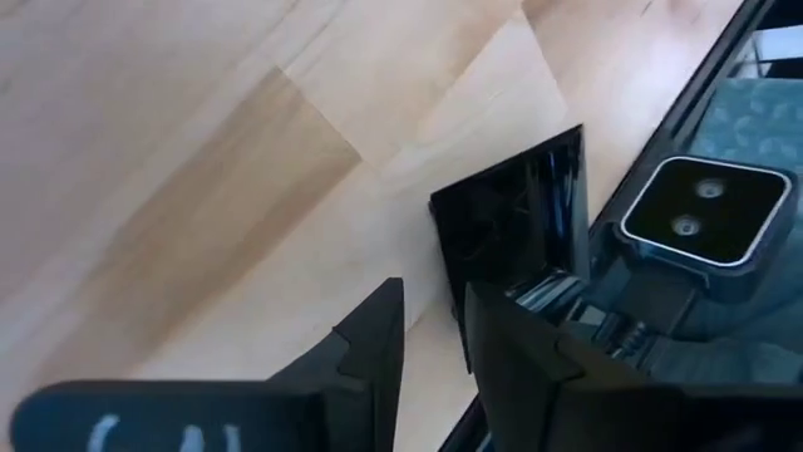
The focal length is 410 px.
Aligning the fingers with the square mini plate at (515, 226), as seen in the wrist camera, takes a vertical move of 0.9 cm up.
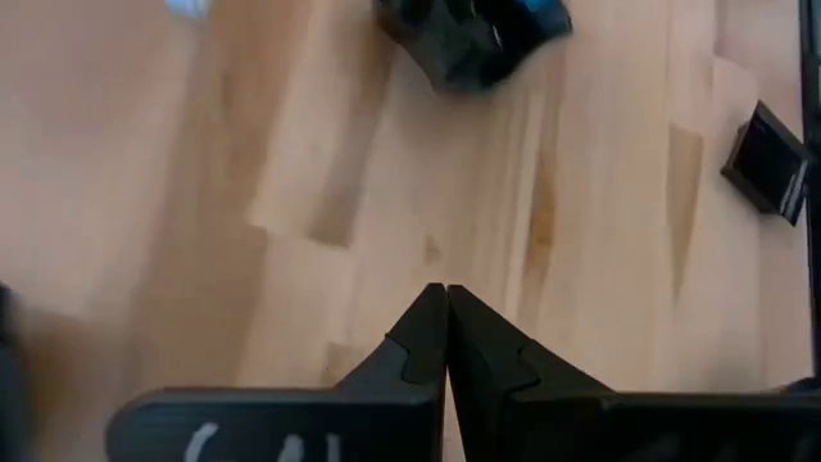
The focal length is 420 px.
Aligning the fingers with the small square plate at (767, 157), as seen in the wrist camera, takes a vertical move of 0.9 cm up.
